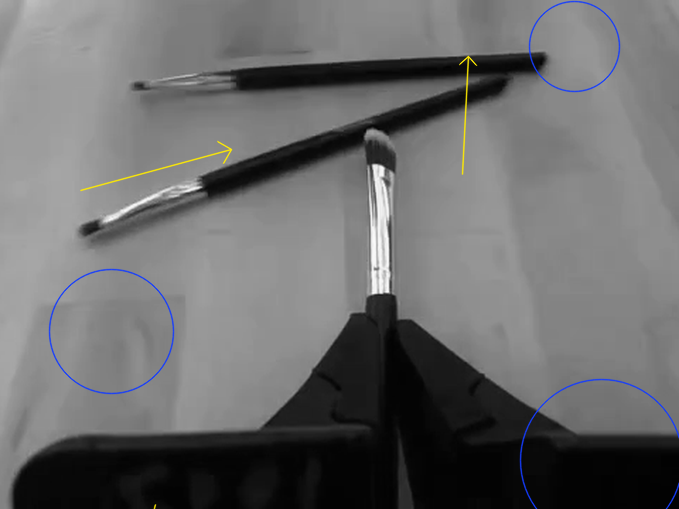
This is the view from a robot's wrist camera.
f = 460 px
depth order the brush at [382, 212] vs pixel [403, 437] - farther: the brush at [382, 212]
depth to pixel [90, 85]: 15.5 cm
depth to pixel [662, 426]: 9.4 cm
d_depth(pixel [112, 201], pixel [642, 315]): 2.8 cm
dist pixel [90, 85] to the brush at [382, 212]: 11.1 cm
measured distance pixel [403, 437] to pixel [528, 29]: 13.4 cm
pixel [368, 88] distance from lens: 14.3 cm
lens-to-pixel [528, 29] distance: 14.8 cm
